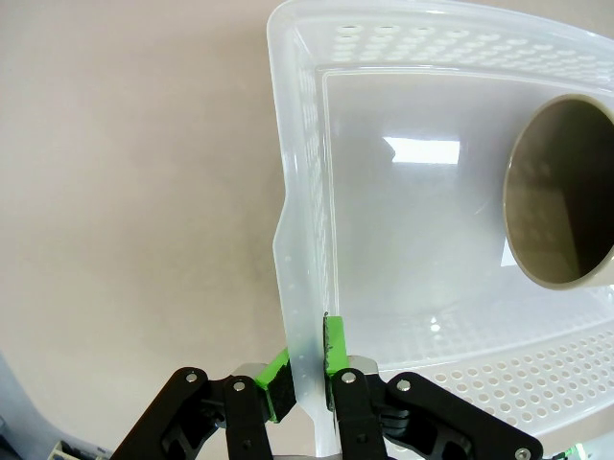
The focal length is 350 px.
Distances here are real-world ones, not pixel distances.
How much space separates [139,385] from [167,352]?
0.212ft

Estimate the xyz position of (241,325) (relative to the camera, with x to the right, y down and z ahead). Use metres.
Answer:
(-0.044, 0.061, 0.227)

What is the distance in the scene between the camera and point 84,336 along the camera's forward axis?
249 mm

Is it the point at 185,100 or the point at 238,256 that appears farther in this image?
the point at 238,256

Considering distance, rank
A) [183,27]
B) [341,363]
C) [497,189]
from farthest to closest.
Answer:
[497,189] → [183,27] → [341,363]

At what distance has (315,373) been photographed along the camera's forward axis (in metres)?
0.118

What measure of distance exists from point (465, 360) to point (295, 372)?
15.3 centimetres

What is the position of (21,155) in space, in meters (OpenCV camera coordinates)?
(-0.206, -0.057, 0.186)

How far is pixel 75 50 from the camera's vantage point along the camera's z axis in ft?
0.514

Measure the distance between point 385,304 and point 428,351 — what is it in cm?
4.6

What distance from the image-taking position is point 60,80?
0.540ft

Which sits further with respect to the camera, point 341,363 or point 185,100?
point 185,100

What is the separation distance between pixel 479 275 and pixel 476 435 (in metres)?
0.148

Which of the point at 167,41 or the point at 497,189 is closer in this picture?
the point at 167,41

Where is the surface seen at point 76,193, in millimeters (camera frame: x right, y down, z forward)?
(-154, -28, 196)

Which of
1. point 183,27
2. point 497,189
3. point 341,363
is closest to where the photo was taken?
point 341,363

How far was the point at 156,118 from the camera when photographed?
174mm

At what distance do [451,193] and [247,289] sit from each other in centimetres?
13.6

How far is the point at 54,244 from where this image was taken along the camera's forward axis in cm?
21.4

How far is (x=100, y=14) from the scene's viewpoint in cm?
14.8

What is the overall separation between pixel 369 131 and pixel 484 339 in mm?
157

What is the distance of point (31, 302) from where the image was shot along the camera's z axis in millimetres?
241

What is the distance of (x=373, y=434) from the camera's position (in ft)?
0.255
